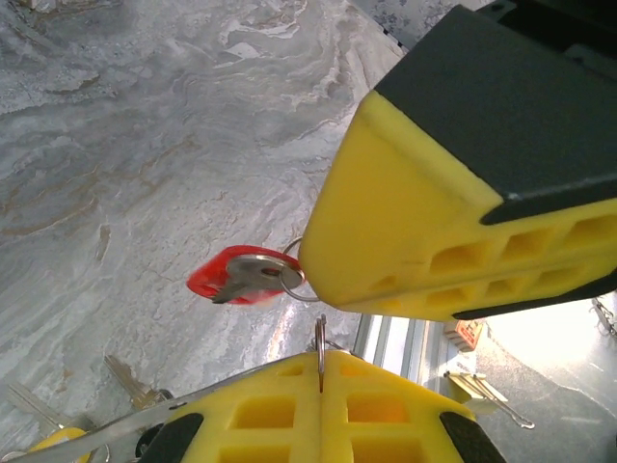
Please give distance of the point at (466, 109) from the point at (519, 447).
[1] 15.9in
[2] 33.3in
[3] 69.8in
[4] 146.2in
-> [1]
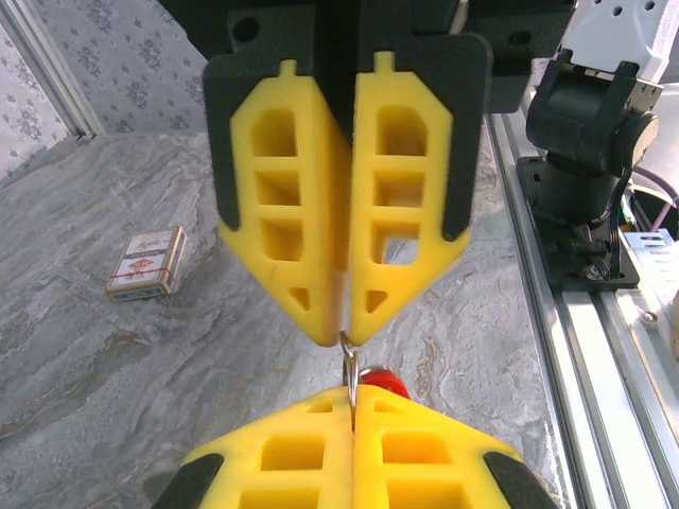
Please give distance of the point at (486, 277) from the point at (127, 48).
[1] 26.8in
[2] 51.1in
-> [1]
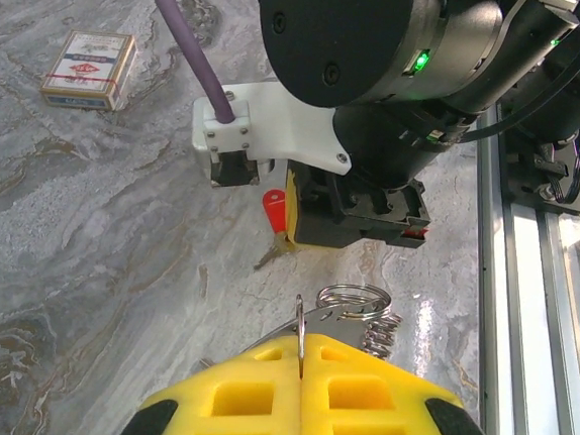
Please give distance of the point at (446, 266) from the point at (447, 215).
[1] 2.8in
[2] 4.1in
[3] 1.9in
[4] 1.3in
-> [3]
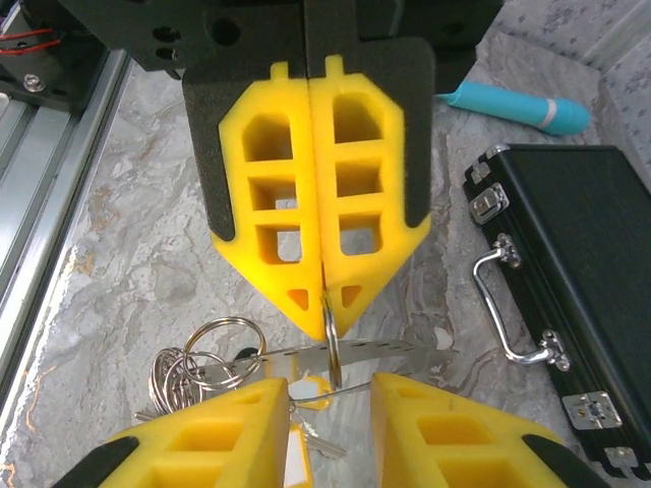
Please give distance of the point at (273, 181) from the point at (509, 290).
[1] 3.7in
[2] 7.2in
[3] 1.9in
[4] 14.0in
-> [4]
